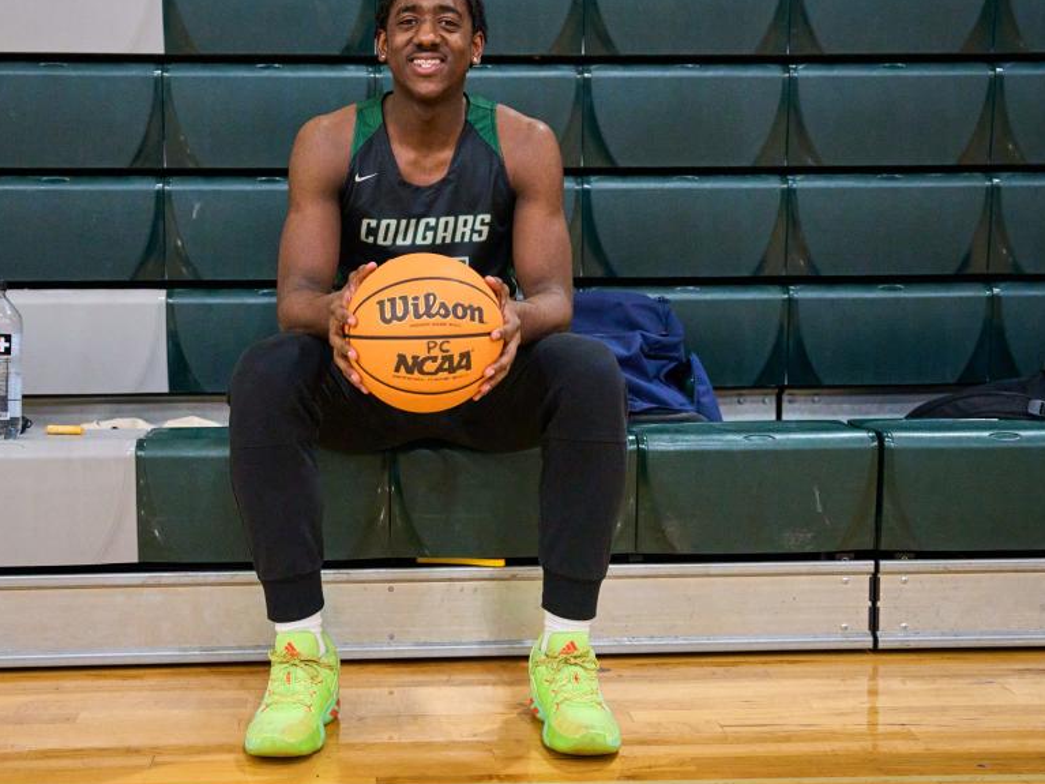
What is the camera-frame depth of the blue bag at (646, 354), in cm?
252.5
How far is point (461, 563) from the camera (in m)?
2.104
